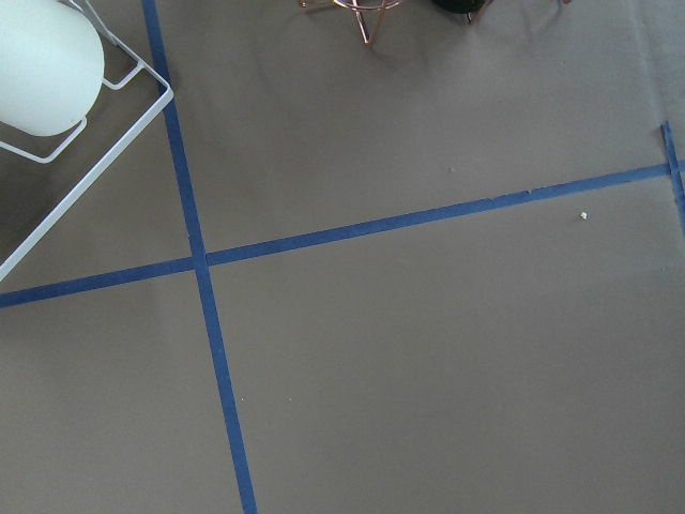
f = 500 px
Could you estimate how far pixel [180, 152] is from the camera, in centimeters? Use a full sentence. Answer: Relative to the camera, pixel [180, 152] sits at a depth of 38.0 centimeters.
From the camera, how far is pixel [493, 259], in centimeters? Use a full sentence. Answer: The camera is separated from pixel [493, 259] by 40.3 centimeters.
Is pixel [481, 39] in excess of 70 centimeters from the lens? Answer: No.
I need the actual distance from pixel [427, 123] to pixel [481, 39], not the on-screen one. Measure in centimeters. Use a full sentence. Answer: Taking depth into account, pixel [427, 123] and pixel [481, 39] are 8.7 centimeters apart.
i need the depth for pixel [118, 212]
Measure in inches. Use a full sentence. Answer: In camera coordinates, pixel [118, 212] has a depth of 14.7 inches.
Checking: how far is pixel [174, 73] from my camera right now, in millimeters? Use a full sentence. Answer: The camera is separated from pixel [174, 73] by 383 millimeters.
